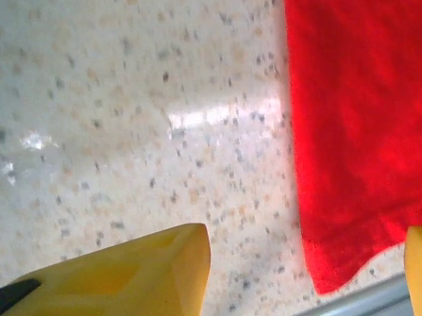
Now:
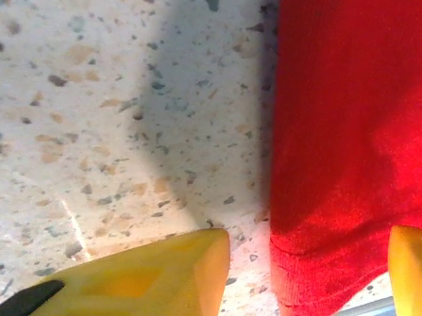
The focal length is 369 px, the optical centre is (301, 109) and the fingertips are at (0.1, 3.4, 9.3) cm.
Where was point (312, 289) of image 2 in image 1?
[330, 263]
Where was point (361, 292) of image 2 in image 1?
[363, 270]
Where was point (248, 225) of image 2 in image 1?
[288, 229]
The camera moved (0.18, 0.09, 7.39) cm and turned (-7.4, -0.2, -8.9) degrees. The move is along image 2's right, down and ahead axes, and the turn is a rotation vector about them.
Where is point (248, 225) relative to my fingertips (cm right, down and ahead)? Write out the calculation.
In image 1: (288, 229)
Lens distortion: small
Without the rotation = (288, 229) rotated by (7.4, 0.2, 8.9) degrees = (275, 175)
Disparity in y = 175 - 225 = -50 px
Pixels from centre = 175 - 109 = 66 px
Depth = (focal length * move down - pixels from centre * move ahead) / disparity = (369 * 0.09 - 66 * 7.39) / (-50) = (33.21 - 487.74) / (-50) = -454.53 / (-50) = 9.1 cm
Right of the camera = (x - centre x) * depth / focal length = (248 - 301) * 9.1 / 369 = -1.3 cm
Down from the camera = (y - centre y) * depth / focal length = (225 - 109) * 9.1 / 369 = 2.9 cm
Offset = (right, down, depth) - fingertips = (-1.3, 2.9, 9.1) - (0.1, 3.4, 9.3) = (-1.4, -0.5, -0.2) cm
Is that point where the fingertips would close? yes
